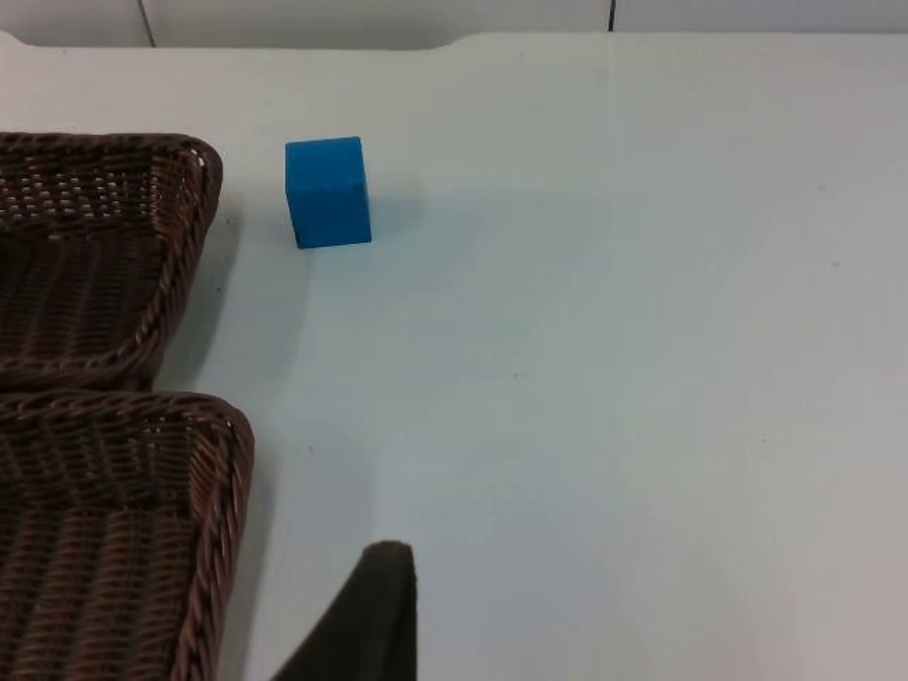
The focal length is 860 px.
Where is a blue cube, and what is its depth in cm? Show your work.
Location: (329, 189)
Opposite edges: (321, 140), (331, 246)
Size in the image = √((331 − 321)² + (246 − 140)²) = 106 px
Real size ≈ 6.8 cm
Depth = focal length × real size ÷ size in the image = 860 × 6.8 ÷ 106 = 55.2 cm
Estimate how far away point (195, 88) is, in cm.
69.9
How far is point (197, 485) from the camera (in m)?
0.413
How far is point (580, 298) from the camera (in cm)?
53.4
